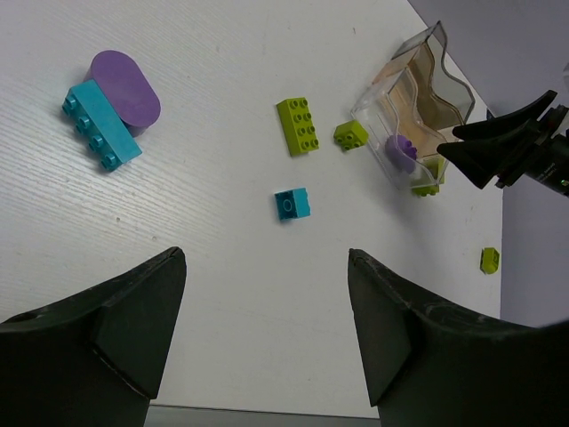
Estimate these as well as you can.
(1) If both were identical tools, which would look smaller to this wrist camera, the lime green brick seen at (295, 115) or the cyan-blue two-by-four studded brick seen at (90, 108)?
Solution: the lime green brick
(2) If a cord tied at the lens exactly reached the lime green brick seen at (295, 115), would it be too short for the cyan-blue two-by-four studded brick seen at (90, 108)?
Solution: no
(3) Starting from the middle of the photo, should the arm slide right or left to touch the cyan-blue two-by-four studded brick seen at (90, 108)?
Solution: left
